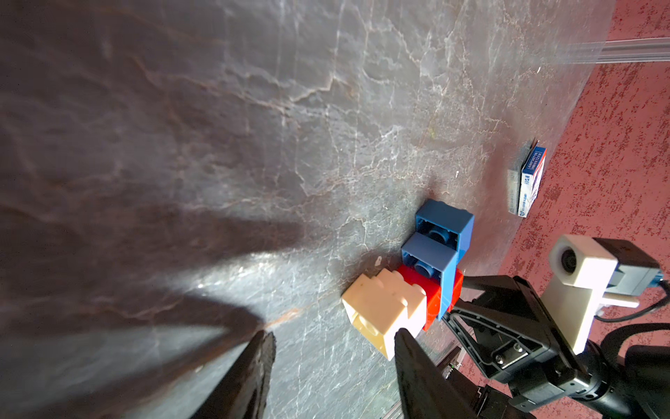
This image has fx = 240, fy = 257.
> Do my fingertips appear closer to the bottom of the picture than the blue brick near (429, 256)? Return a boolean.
True.
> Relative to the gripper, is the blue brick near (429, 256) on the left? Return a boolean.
false
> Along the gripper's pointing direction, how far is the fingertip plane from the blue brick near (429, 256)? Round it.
The fingertips would draw even with the blue brick near (429, 256) after a forward move of 7 centimetres.
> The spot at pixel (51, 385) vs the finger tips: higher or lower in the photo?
The spot at pixel (51, 385) is lower in the photo.
